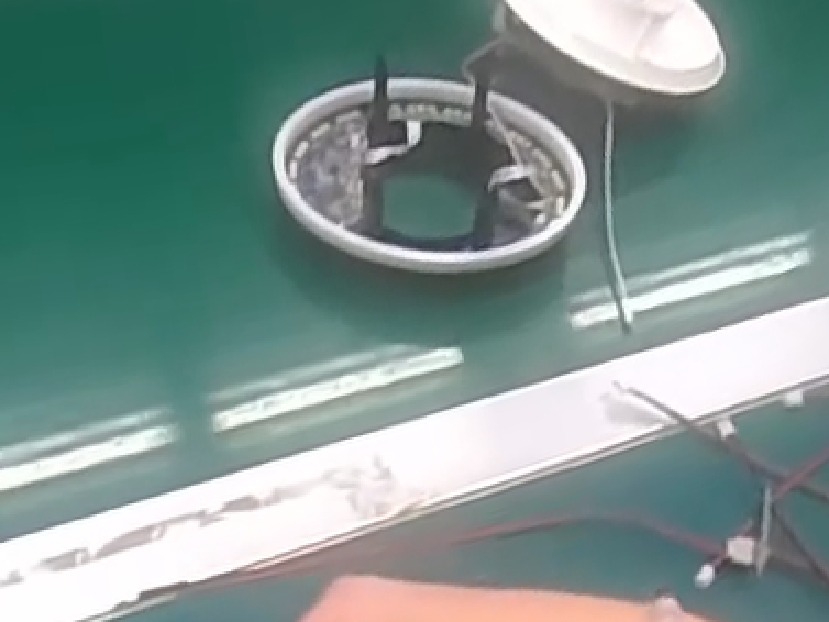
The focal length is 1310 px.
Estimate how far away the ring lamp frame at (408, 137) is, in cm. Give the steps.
Endpoints: (269, 156), (587, 174)
Actual span: about 14.0 cm
Span in the image = sqrt((587 - 269)^2 + (174 - 156)^2) = 319 px
Depth = focal length * actual span / span in the image = 1310 * 14.0 / 319 = 57.5 cm
